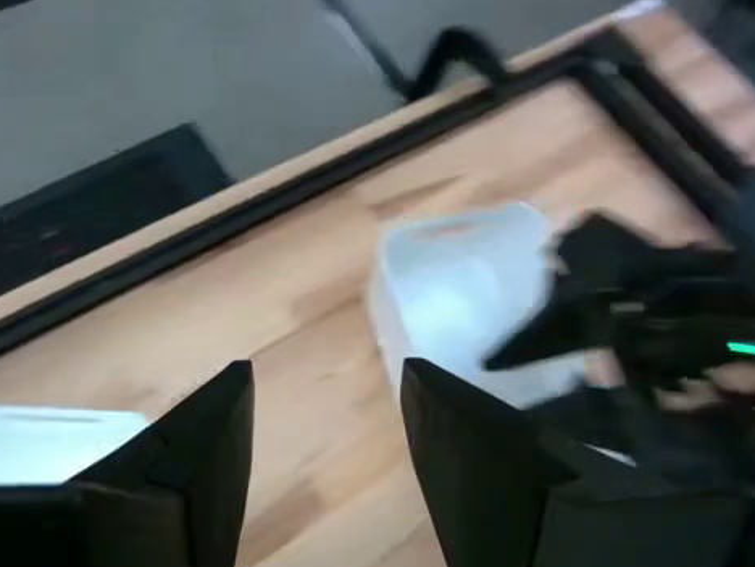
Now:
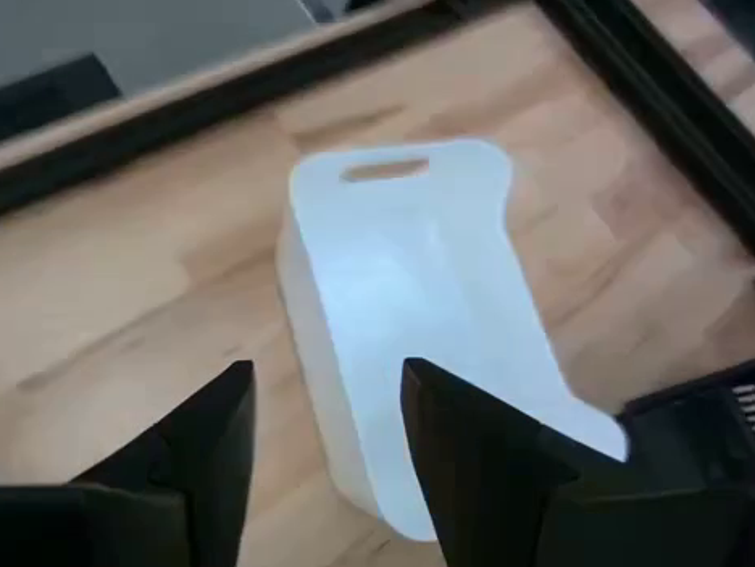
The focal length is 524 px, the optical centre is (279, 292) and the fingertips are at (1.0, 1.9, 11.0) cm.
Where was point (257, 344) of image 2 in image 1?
[348, 369]
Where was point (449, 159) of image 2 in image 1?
[496, 219]
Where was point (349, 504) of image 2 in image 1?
[416, 497]
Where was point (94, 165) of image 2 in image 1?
[223, 237]
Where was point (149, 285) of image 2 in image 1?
[265, 325]
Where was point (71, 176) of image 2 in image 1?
[207, 244]
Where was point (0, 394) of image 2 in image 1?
[162, 404]
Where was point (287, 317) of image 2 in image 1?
[371, 348]
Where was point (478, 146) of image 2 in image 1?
[520, 207]
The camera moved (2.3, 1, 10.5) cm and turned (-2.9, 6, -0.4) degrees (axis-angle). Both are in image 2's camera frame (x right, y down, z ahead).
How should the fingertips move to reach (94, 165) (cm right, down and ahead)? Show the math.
In image 1: (223, 237)
Lens distortion: small
Corrected for the turn = (223, 237) rotated by (2.9, -6, 0.4) degrees = (167, 208)
Parallax in x = 167 - 94 = 73 px
Pixels from centre = 167 - 279 = -112 px
Depth = (focal length * move right - pixels from centre * move ahead) / parallax = (524 * 2.3 - (-112) * 10.5) / 73 = (1205.2 - (-1176)) / 73 = 2381.2 / 73 = 32.6 cm
Right of the camera = (x - centre x) * depth / focal length = (94 - 279) * 32.6 / 524 = -11.5 cm
Down from the camera = (y - centre y) * depth / focal length = (165 - 292) * 32.6 / 524 = -7.9 cm
From the fingertips = (right, down, depth) - fingertips = (-11.5, -7.9, 32.6) - (1.0, 1.9, 11.0) = (-12.5, -9.8, 21.6) cm
Between the fingers? no
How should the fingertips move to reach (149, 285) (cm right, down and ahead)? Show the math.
In image 1: (265, 325)
Lens distortion: small
Corrected for the turn = (265, 325) rotated by (2.9, -6, 0.4) degrees = (210, 298)
Parallax in x = 210 - 149 = 61 px
Pixels from centre = 210 - 279 = -69 px
Depth = (focal length * move right - pixels from centre * move ahead) / parallax = (524 * 2.3 - (-69) * 10.5) / 61 = (1205.2 - (-724.5)) / 61 = 1929.7 / 61 = 31.6 cm
Right of the camera = (x - centre x) * depth / focal length = (149 - 279) * 31.6 / 524 = -7.8 cm
Down from the camera = (y - centre y) * depth / focal length = (285 - 292) * 31.6 / 524 = -0.4 cm
From the fingertips = (right, down, depth) - fingertips = (-7.8, -0.4, 31.6) - (1.0, 1.9, 11.0) = (-8.8, -2.3, 20.6) cm
Between the fingers? no
